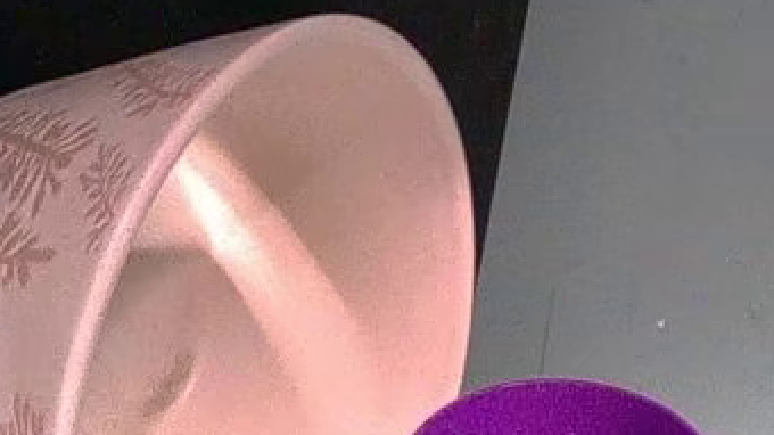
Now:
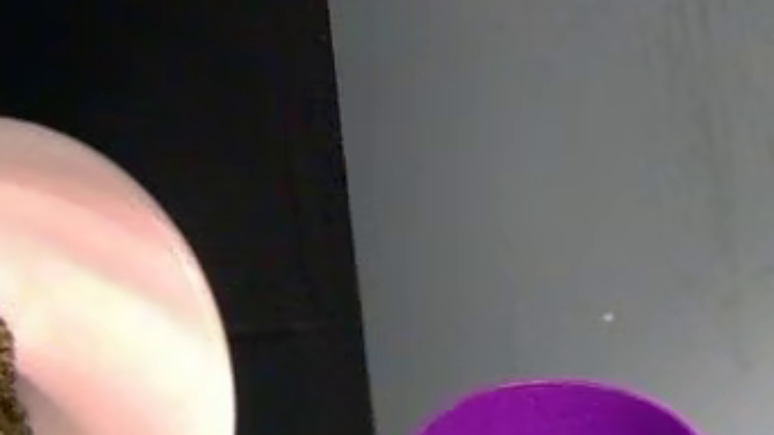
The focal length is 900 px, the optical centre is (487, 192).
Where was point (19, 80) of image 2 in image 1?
out of view
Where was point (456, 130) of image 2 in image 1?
[568, 85]
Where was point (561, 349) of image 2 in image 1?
[603, 336]
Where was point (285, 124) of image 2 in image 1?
[483, 50]
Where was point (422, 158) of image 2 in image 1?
[523, 99]
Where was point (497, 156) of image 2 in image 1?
[602, 124]
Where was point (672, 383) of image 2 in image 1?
[705, 407]
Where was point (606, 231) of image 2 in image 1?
[689, 237]
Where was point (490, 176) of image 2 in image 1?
[588, 142]
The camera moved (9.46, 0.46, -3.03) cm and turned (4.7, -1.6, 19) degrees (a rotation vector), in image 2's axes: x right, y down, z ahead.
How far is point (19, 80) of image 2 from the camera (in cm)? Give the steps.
Match in image 1: out of view, so can't triangulate
Depth ≈ 31.3 cm
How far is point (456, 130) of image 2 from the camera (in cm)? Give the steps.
Match in image 1: (568, 85)
Lens distortion: small
Corrected for the turn = (568, 85) rotated by (-4.7, 1.6, -19) degrees = (565, 133)
Disparity in x = 565 − 456 = 109 px
Pixels from centre = 565 − 487 = 78 px
Depth = (focal length × move right − pixels from centre × move ahead) / disparity = (900 × 9.46 − 78 × (-3.03)) / 109 = (8514 − (-236.34)) / 109 = 8750.34 / 109 = 80.3 cm
